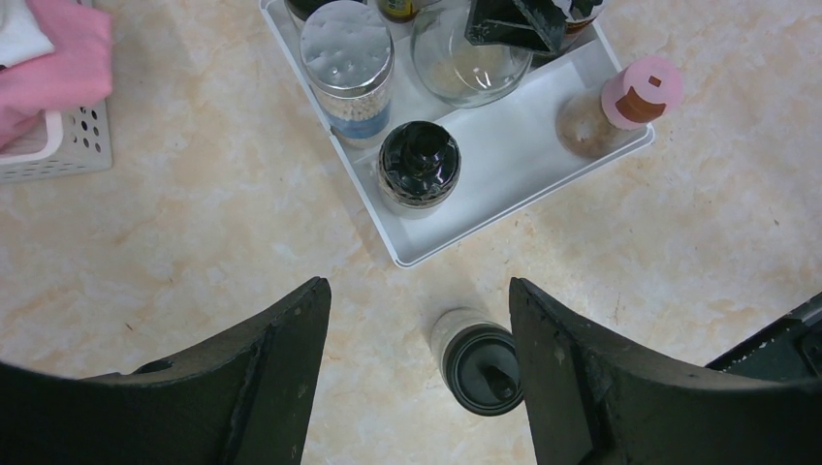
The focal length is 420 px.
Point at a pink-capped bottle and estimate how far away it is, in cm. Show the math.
Position in the image: (600, 116)
Endpoints: (561, 143), (679, 74)
Size in pixels = √((679 - 561)² + (143 - 74)²) = 137 px
True size ≈ 11.5 cm
Depth = focal length × true size / size in pixels = 420 × 11.5 / 137 = 35.3 cm
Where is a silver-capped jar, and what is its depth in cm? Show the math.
Position in the image: (346, 46)
Endpoints: (307, 74), (391, 74)
Size in pixels = 391 - 307 = 84 px
True size ≈ 5.1 cm
Depth = focal length × true size / size in pixels = 420 × 5.1 / 84 = 25.5 cm
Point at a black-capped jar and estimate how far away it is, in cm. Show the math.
Position in the image: (418, 173)
Endpoints: (378, 170), (459, 170)
Size in pixels = 459 - 378 = 81 px
True size ≈ 5.8 cm
Depth = focal length × true size / size in pixels = 420 × 5.8 / 81 = 30.1 cm
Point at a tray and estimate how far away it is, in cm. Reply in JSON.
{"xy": [518, 164], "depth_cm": 41.6}
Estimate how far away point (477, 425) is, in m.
0.402
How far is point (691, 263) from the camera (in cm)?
42.5
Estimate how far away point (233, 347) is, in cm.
8.4
